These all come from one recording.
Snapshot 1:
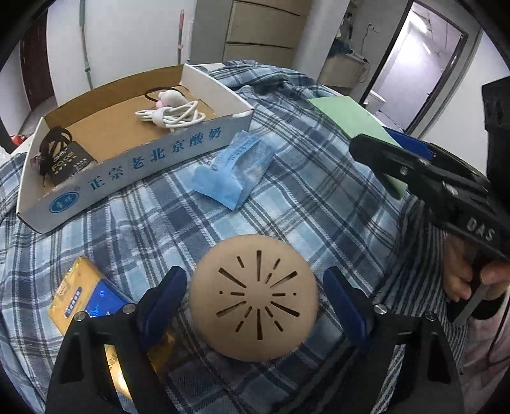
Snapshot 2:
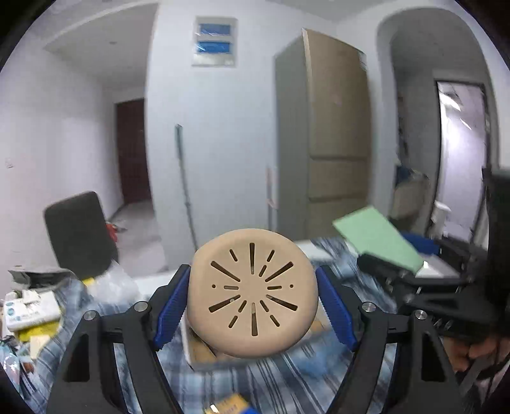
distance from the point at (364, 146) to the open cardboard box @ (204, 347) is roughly 134.9 cm
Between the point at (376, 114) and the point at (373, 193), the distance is 67.1 cm.
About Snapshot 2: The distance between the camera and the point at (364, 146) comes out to 110.1 cm.
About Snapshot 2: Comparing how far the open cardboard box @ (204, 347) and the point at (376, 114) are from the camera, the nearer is the open cardboard box @ (204, 347).
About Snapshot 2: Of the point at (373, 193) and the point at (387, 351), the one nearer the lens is the point at (387, 351).
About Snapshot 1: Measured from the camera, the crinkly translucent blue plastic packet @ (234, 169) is 13.7 cm away.
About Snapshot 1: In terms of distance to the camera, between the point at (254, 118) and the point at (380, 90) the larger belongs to the point at (380, 90).
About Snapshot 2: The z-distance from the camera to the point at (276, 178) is 152.8 cm.
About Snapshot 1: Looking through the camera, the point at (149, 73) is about 20.0 cm away.
